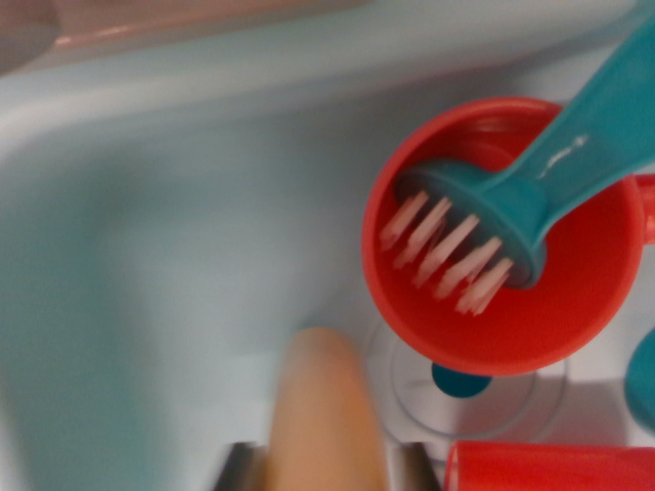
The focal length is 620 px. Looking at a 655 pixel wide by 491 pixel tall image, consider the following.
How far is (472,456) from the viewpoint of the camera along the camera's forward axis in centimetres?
16.7

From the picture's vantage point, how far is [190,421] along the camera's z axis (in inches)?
7.13

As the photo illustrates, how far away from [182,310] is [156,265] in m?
0.014

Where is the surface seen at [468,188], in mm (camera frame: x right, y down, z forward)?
(29, -14, 133)

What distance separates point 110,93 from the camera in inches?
4.14

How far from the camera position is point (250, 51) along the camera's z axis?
0.102 meters

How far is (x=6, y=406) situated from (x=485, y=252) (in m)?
0.102

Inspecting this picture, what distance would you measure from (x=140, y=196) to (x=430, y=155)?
0.077 metres

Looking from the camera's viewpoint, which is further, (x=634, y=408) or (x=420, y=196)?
(x=634, y=408)

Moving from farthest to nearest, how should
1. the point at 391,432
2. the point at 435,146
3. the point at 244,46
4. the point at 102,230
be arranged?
the point at 391,432
the point at 102,230
the point at 435,146
the point at 244,46

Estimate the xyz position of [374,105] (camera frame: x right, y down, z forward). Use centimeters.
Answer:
(1.1, -3.8, 16.1)

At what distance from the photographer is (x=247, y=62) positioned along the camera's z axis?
0.103m

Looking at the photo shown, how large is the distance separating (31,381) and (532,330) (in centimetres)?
10.9

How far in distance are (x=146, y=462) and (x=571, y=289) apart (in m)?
0.121

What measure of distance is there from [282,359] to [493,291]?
0.064 metres

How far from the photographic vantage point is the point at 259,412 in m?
0.182

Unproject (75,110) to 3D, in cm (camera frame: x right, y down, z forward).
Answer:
(-4.4, -2.4, 10.8)

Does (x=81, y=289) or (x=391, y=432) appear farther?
(x=391, y=432)

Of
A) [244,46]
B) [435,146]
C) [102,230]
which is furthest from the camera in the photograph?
[102,230]

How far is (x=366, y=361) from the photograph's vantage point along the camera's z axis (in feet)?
0.590

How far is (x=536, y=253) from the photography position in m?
0.135

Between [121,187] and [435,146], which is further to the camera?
[121,187]

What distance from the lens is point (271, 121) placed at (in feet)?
0.529
